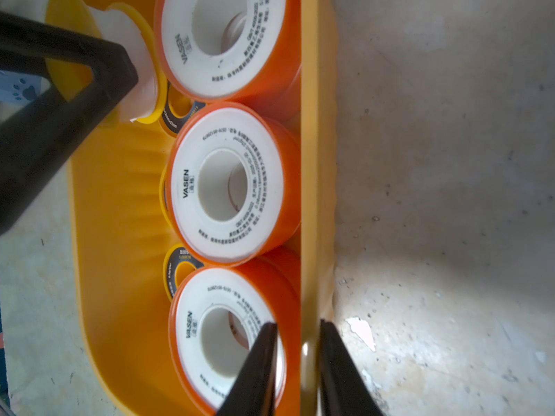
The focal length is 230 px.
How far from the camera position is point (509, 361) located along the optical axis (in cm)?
10.4

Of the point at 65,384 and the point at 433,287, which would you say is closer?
the point at 433,287

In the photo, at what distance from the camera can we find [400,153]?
0.119 meters

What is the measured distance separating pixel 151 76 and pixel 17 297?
47.9cm

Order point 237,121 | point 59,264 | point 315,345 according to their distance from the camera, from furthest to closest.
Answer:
point 59,264 > point 237,121 > point 315,345

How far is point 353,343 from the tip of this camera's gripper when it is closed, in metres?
0.065

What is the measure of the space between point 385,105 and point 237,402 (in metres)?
0.133

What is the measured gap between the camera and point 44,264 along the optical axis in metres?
0.346

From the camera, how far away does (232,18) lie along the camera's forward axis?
0.117 metres

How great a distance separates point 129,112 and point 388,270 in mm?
180

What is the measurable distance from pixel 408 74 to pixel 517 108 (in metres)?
0.048

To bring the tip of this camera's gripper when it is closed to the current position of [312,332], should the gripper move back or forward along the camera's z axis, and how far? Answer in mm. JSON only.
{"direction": "back", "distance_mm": 20}

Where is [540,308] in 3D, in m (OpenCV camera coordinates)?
(0.116, 0.042, 0.098)

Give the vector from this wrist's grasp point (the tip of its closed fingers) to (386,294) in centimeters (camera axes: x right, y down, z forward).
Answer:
(5.6, -0.4, 3.2)

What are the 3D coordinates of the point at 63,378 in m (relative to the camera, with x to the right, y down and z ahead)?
(-0.296, 0.220, 0.342)

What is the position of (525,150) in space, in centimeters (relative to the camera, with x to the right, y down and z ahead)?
(10.8, -2.3, 9.6)

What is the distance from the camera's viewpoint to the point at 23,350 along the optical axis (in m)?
0.409

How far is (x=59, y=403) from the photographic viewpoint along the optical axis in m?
0.354

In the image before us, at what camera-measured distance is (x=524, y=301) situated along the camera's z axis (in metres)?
0.100

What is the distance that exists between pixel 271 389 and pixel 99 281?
13.8 cm

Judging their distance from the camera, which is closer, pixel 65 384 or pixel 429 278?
pixel 429 278

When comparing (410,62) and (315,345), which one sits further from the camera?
(410,62)

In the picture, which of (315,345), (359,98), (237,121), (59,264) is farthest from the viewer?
(59,264)

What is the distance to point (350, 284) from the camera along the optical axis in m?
0.137

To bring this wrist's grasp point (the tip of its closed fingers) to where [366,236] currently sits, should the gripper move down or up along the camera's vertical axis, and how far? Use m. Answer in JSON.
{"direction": "up", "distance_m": 0.034}

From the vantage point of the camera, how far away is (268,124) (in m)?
0.099

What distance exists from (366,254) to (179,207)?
104 millimetres
